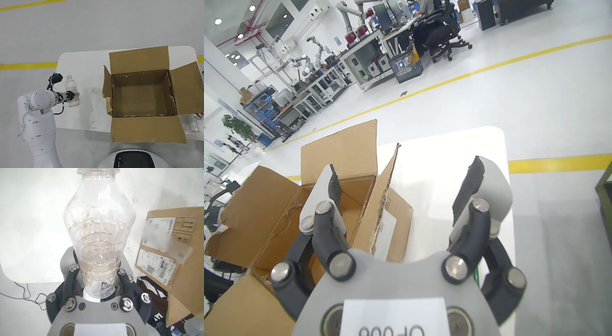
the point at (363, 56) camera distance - 3.21m
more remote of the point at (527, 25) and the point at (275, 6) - the point at (275, 6)
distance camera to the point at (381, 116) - 2.33m
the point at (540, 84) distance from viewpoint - 1.21m
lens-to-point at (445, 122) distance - 1.51m
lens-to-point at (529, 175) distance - 0.86m
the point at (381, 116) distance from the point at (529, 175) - 1.98m
